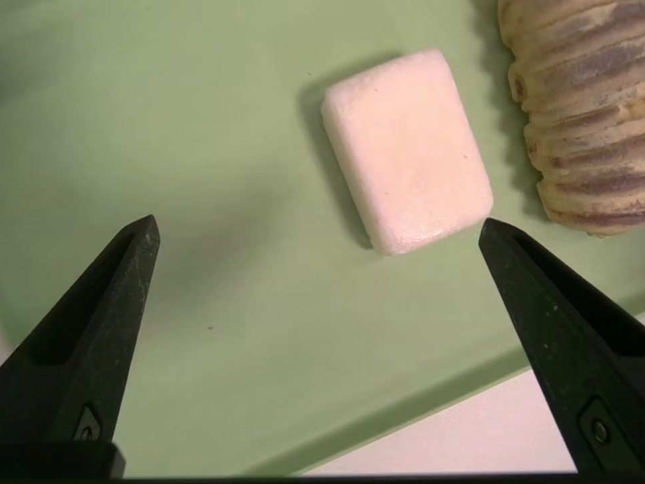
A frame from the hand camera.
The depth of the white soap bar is 20 centimetres.
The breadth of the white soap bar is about 6 centimetres.
